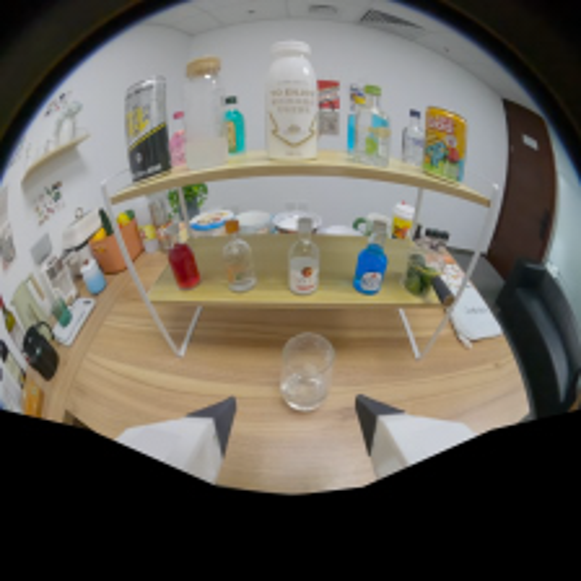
<question>Estimate the true distance between the two-tier shelf at (299, 169) and the table at (156, 377). [cm]</question>
<answer>42.6 cm</answer>
<question>Depth estimate for the table at (156, 377), please. [cm]</question>
<answer>36.3 cm</answer>
<question>In terms of distance from the camera, does the spot at (206, 143) exceed the spot at (99, 304)? True or false?</question>
<answer>false</answer>
<question>Is the two-tier shelf at (299, 169) or the spot at (156, 437) the nearer one?</question>
<answer>the spot at (156, 437)</answer>
